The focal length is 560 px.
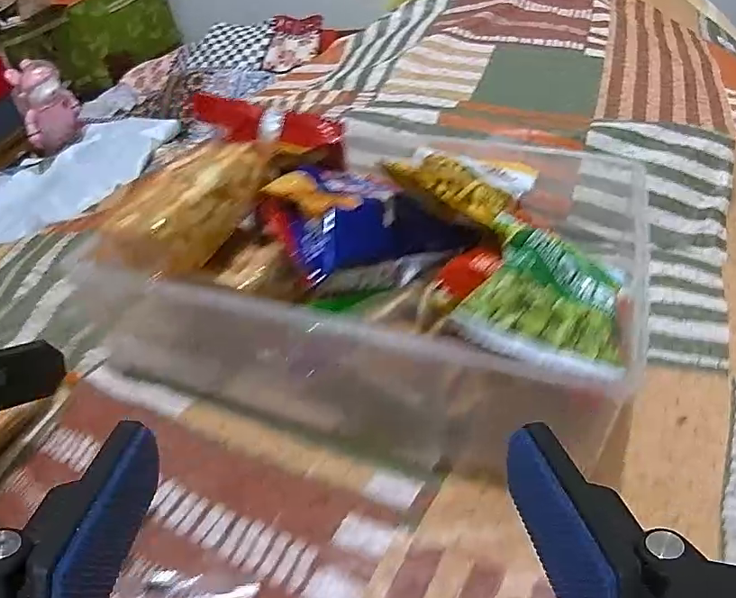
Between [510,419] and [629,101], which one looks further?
[629,101]

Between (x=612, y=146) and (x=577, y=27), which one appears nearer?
(x=612, y=146)

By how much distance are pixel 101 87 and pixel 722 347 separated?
64.75 inches

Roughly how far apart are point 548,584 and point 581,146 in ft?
1.042

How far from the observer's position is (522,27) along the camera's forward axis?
51.1cm

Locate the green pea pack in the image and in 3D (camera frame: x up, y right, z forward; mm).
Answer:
(544, 299), at (0, 57, 174)

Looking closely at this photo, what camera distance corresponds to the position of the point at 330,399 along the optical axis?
225 millimetres

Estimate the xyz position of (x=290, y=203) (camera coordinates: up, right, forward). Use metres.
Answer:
(0.042, -0.034, 0.241)

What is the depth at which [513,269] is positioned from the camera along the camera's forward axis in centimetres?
18.1

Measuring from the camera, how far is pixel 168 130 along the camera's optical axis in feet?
3.018

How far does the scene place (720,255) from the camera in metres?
0.331

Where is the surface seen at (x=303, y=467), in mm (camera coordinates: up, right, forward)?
(-71, -27, 227)

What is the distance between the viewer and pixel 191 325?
0.755 ft

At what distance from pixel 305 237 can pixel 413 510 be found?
0.386 ft

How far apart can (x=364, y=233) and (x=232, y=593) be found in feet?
0.506

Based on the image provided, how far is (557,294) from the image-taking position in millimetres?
178

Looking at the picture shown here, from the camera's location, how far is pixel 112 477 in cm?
8.7

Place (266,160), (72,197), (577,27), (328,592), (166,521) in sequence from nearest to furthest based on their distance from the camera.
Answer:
(328,592)
(166,521)
(266,160)
(577,27)
(72,197)
